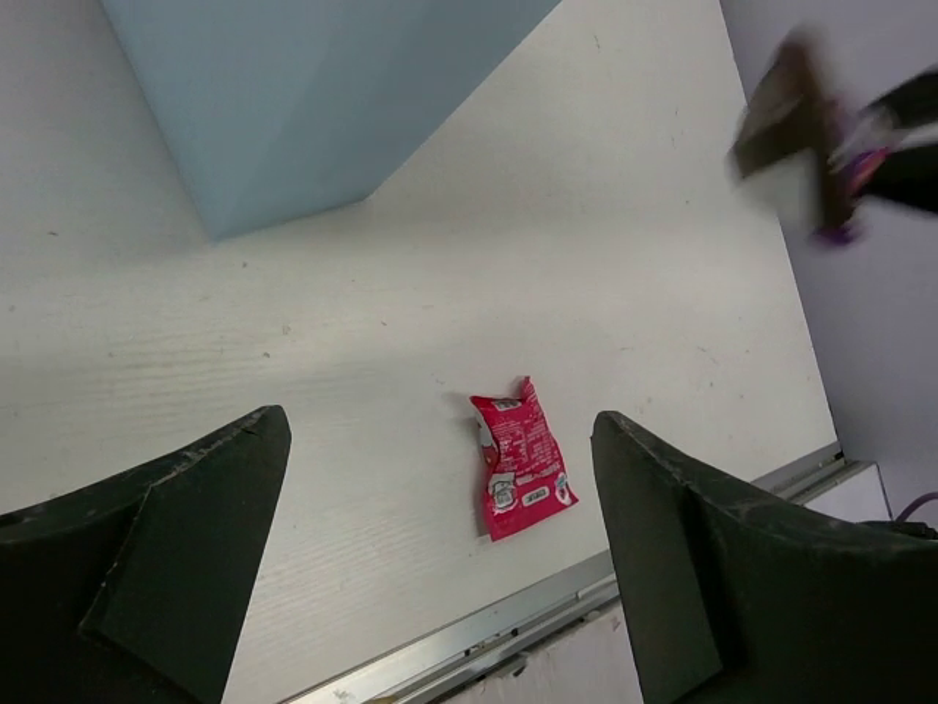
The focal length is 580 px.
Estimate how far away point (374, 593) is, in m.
0.348
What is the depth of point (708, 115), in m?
0.674
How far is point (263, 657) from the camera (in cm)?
30.8
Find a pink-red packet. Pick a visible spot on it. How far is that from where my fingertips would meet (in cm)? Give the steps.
Where the fingertips would meet: at (437, 422), depth ≈ 14.9 cm
Pink-red packet: at (525, 490), depth ≈ 41.2 cm
Forward = object depth − fingertip depth = 41.2 − 14.9 = 26.3 cm
Right of the fingertips ≈ 5.4 cm
Down from the fingertips ≈ 7.8 cm
Total distance = √(forward² + right² + down²) = √(26.3² + 5.4² + 7.8²) = 28.0 cm
